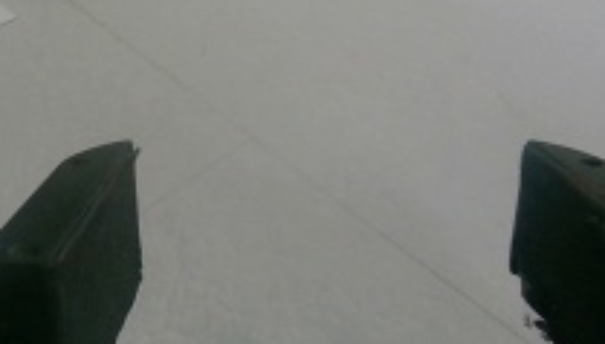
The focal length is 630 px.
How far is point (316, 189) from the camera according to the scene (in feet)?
0.62

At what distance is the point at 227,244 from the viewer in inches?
6.74

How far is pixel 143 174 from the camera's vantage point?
183mm

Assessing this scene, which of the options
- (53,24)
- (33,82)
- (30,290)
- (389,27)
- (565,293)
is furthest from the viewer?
(389,27)

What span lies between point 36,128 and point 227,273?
0.251ft

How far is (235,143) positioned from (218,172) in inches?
0.53

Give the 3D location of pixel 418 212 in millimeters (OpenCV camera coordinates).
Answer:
(34, 12, 190)

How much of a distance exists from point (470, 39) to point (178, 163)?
0.14 meters

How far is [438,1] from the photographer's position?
27.4cm

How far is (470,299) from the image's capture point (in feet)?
0.56

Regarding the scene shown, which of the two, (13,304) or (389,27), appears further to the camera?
(389,27)

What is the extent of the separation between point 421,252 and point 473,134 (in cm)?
5.7

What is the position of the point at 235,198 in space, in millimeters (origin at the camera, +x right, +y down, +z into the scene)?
(-20, 7, 182)

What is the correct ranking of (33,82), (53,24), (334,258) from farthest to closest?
(53,24) > (33,82) > (334,258)

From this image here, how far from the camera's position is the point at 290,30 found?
9.51 inches

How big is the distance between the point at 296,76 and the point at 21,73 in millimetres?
93

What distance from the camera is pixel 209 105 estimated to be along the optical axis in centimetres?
20.6

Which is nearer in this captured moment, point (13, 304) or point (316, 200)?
point (13, 304)

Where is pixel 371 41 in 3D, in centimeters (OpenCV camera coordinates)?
(2.7, -5.1, 24.5)

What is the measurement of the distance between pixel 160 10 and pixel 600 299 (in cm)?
19.8

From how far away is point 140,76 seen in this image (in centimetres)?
21.0

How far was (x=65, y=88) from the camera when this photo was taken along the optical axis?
201 millimetres

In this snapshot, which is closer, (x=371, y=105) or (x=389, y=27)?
(x=371, y=105)
